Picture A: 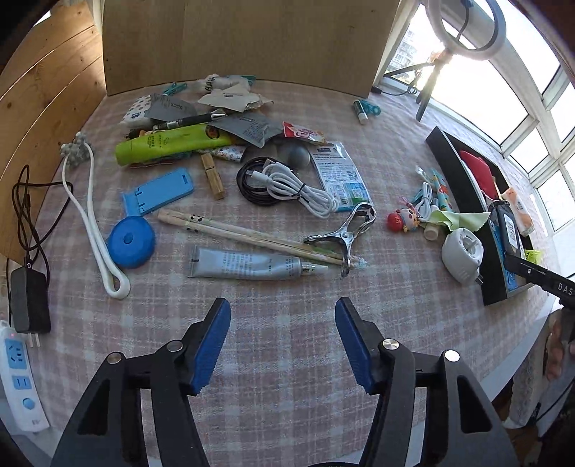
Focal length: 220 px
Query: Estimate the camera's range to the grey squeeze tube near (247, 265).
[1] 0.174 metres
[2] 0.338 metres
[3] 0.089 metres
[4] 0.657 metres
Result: 1
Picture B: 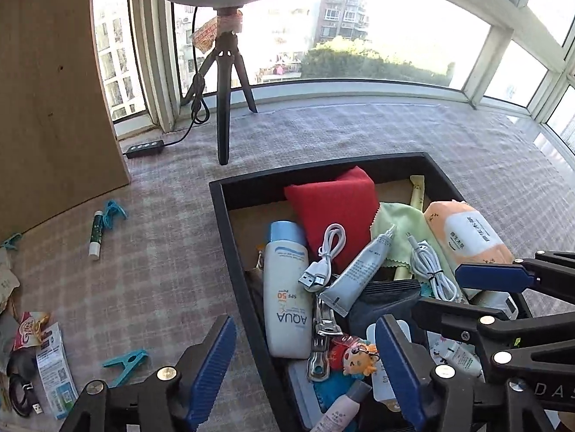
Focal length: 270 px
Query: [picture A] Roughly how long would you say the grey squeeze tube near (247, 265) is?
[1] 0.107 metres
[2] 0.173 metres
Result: 1
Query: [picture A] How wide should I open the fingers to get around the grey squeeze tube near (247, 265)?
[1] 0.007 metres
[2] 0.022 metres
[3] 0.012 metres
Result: 2
